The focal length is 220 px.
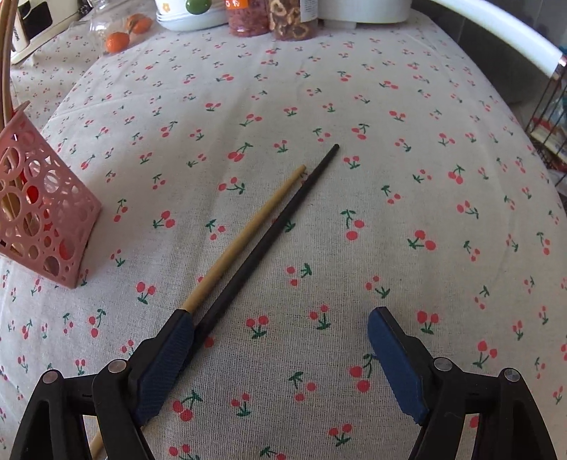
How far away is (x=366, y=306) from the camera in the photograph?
11.9 centimetres

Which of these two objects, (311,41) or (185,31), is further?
(185,31)

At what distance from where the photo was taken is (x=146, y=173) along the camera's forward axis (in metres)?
0.165

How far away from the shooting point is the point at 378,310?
0.104 m

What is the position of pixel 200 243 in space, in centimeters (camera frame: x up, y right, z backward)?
(-0.3, -4.7, -13.9)

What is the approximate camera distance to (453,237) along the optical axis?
0.428 ft

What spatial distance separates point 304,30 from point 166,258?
0.915 feet

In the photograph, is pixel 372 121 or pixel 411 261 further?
pixel 372 121

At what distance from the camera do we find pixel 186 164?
165 mm

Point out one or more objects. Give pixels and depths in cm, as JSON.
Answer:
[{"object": "wooden chopstick", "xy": [247, 233], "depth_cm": 13.9}, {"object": "black chopstick", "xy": [279, 219], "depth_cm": 14.0}]

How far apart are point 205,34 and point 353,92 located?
0.781ft

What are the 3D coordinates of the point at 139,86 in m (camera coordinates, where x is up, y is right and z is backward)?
(0.167, -0.159, -0.219)

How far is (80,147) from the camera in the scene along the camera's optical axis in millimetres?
189

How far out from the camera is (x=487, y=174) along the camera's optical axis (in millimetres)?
148

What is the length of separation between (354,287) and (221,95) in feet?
0.610

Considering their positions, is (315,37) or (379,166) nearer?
(379,166)

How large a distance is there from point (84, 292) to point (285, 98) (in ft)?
0.670

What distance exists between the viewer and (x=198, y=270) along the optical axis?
132mm
